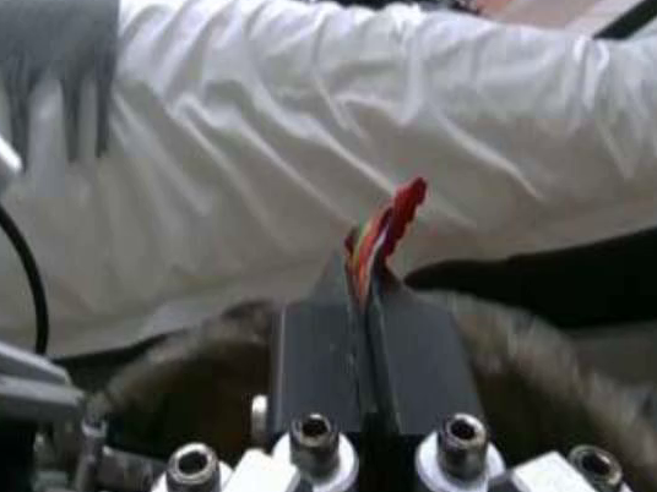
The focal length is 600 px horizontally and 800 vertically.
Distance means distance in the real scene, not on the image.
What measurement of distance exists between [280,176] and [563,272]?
49.4cm

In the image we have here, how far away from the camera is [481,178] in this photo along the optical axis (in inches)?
31.41

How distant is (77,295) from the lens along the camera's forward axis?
654 mm

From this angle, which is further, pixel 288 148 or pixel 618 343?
pixel 618 343

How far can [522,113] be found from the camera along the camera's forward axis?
818 millimetres

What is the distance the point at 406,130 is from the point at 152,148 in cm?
30.9

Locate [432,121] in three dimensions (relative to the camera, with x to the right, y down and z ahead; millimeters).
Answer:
(128, -117, 766)

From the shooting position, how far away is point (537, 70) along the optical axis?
0.845m

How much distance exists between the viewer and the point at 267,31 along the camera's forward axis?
0.699 m

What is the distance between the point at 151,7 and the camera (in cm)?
67.1

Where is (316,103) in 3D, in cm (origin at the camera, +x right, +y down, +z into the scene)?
(-1.7, -12.7, 71.3)

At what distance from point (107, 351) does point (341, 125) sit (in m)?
0.346

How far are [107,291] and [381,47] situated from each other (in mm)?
400

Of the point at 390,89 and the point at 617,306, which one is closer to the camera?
the point at 390,89

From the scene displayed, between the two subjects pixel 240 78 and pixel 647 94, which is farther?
pixel 647 94

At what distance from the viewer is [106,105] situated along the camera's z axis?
633 mm

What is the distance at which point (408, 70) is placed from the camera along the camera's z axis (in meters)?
0.762
